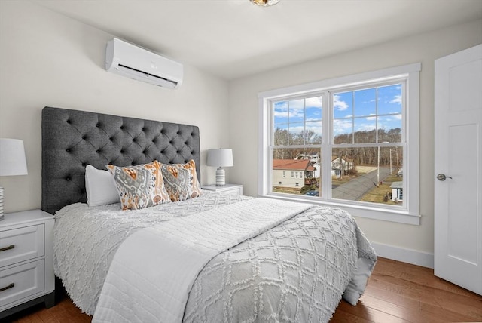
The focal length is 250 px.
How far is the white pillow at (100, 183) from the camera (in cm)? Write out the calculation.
Opposite edges: (90, 165), (90, 206)
Actual span ~ 34.4 cm
Span in pixels = 206 - 165 = 41 px
Distance from the camera = focal length * actual span / span in pixels = 250 * 34.4 / 41 = 209.8 cm
